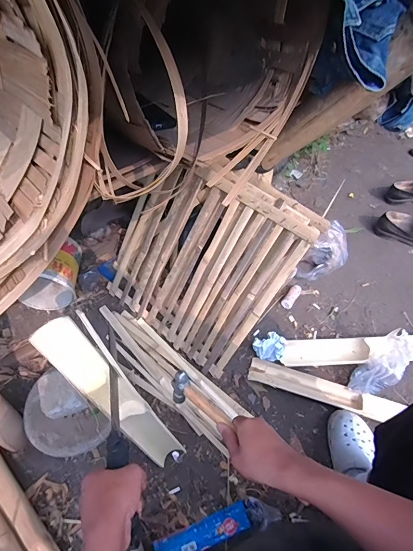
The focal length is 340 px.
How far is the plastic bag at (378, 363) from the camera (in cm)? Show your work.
Edge pixels: (412, 336), (360, 393)
Actual size: about 21.7 cm
Size in the image = sqrt((412 - 360)^2 + (393 - 336)^2) = 77 px
Depth = focal length * actual size / size in the image = 340 * 21.7 / 77 = 95.8 cm
